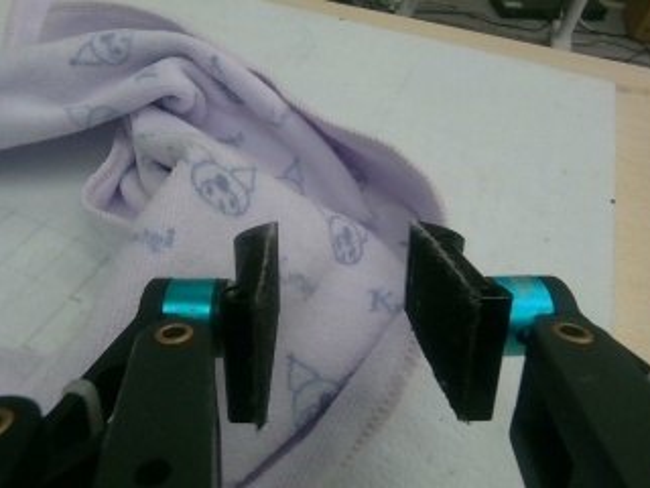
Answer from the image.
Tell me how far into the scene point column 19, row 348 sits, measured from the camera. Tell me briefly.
Depth: 15.4 cm.
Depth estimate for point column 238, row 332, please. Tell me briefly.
About 7.3 cm from the camera.
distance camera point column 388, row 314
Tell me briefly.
15.9 cm.
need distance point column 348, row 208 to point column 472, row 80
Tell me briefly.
Approximately 16.3 cm.
